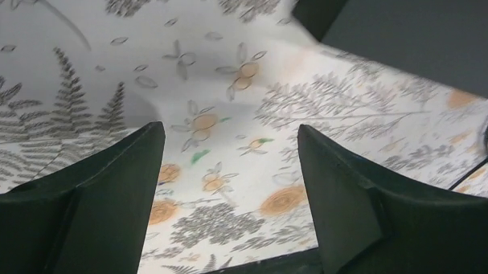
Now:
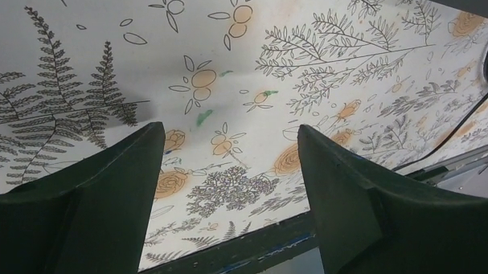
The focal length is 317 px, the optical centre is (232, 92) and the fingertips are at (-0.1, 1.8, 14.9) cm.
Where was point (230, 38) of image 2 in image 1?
[234, 90]
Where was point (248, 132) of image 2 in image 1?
[240, 174]
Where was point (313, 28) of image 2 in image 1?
[314, 87]
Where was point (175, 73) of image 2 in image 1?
[179, 114]
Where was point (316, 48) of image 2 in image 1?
[314, 105]
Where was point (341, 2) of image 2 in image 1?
[342, 67]
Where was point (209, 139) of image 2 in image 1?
[202, 176]
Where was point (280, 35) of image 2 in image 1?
[282, 91]
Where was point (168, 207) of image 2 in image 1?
[153, 234]
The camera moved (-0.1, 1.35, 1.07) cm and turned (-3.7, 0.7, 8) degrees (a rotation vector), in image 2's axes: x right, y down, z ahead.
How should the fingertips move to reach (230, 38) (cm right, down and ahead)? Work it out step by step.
Match in image 1: (234, 90)
Lens distortion: small
Without the rotation = (234, 90) rotated by (3.7, -0.7, -8) degrees = (228, 70)
Disparity in y = 70 - 38 = 32 px
Pixels from centre = 70 - 92 = -22 px
Depth = (focal length * move down - pixels from centre * move ahead) / disparity = (317 * 1.35 - (-22) * 1.07) / 32 = (427.95 - (-23.54)) / 32 = 451.49 / 32 = 14.1 cm
Right of the camera = (x - centre x) * depth / focal length = (230 - 232) * 14.1 / 317 = -0.1 cm
Down from the camera = (y - centre y) * depth / focal length = (38 - 92) * 14.1 / 317 = -2.4 cm
From the fingertips = (right, down, depth) - fingertips = (-0.1, -2.4, 14.1) - (-0.1, 1.8, 14.9) = (0.0, -4.2, -0.8) cm
Would closing now pinch that exact spot? no
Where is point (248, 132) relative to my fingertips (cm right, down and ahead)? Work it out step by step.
Match in image 1: (240, 174)
Lens distortion: small
Without the rotation = (240, 174) rotated by (3.7, -0.7, -8) degrees = (246, 151)
Disparity in y = 151 - 132 = 19 px
Pixels from centre = 151 - 92 = 59 px
Depth = (focal length * move down - pixels from centre * move ahead) / disparity = (317 * 1.35 - 59 * 1.07) / 19 = (427.95 - 63.13) / 19 = 364.82 / 19 = 19.2 cm
Right of the camera = (x - centre x) * depth / focal length = (248 - 232) * 19.2 / 317 = 1.0 cm
Down from the camera = (y - centre y) * depth / focal length = (132 - 92) * 19.2 / 317 = 2.4 cm
From the fingertips = (right, down, depth) - fingertips = (1.0, 2.4, 19.2) - (-0.1, 1.8, 14.9) = (1.1, 0.6, 4.3) cm
Would closing now pinch that exact spot? no
